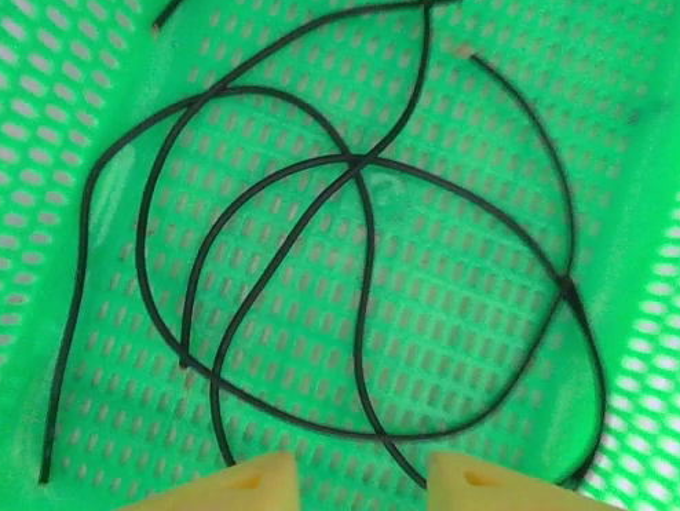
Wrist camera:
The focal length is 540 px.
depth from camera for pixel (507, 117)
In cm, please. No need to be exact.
21
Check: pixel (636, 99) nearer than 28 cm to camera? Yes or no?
Yes
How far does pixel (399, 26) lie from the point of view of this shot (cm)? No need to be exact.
21
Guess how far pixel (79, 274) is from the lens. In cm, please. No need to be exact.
19
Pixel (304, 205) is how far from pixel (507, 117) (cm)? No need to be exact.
8
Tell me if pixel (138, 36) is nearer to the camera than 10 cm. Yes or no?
No
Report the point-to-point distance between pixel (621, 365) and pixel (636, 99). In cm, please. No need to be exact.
10
